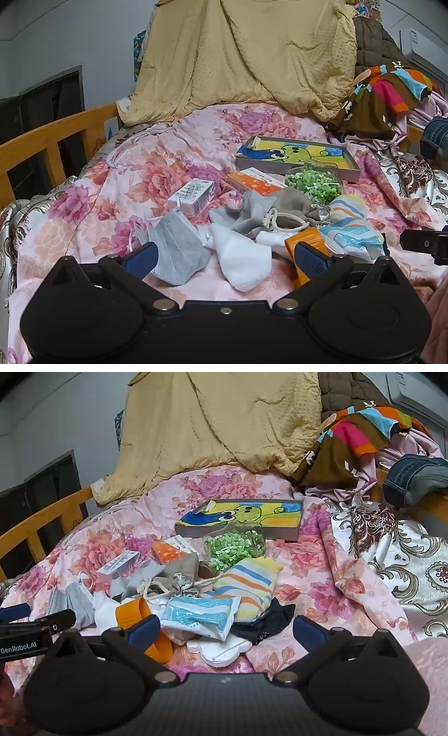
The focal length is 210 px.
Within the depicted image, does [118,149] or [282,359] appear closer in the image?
[282,359]

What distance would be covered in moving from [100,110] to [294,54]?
1.04 meters

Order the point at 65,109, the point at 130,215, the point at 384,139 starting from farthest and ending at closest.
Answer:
the point at 65,109
the point at 384,139
the point at 130,215

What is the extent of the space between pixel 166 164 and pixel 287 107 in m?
0.62

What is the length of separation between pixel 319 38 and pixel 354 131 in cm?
65.0

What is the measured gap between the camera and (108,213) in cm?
30.4

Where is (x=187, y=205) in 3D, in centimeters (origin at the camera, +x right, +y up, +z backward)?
(-6.7, -4.2, -38.2)

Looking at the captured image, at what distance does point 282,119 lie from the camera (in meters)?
0.86

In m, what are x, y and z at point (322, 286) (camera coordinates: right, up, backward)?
(0.037, -0.039, -0.065)

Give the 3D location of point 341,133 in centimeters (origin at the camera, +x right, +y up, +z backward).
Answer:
(48.8, 20.9, -76.7)

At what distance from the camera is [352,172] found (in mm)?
501

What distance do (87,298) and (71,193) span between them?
12.68 inches

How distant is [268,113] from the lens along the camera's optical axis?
0.88 m

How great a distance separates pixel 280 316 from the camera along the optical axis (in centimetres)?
5.3

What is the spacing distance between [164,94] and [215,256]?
0.96 m

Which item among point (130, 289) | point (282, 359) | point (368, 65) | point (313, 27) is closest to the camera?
point (282, 359)

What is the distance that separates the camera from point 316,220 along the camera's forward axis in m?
0.29

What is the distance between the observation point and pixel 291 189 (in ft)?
1.32

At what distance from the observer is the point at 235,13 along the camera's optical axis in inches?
38.27

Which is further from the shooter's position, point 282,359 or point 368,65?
point 368,65

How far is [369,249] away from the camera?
0.726ft

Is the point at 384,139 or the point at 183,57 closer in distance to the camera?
the point at 384,139

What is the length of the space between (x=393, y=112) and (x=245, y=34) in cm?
87.8
